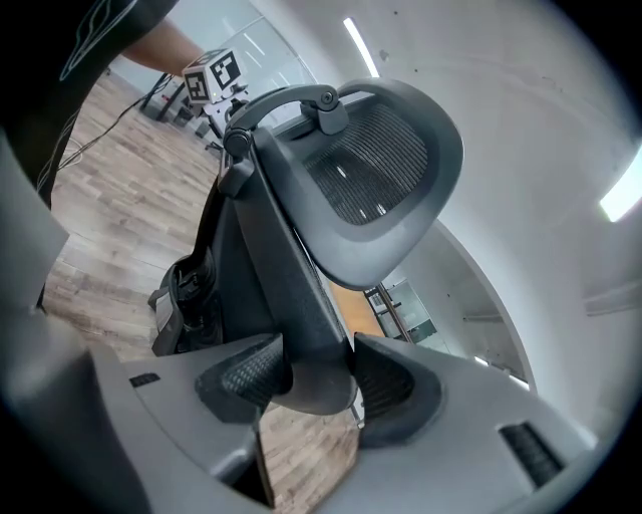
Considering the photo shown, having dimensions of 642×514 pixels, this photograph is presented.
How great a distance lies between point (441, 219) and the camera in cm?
172.2

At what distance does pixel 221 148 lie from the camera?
7.471ft

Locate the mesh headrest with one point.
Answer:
(377,177)

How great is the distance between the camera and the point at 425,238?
4686mm

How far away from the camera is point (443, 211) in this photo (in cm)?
174.4
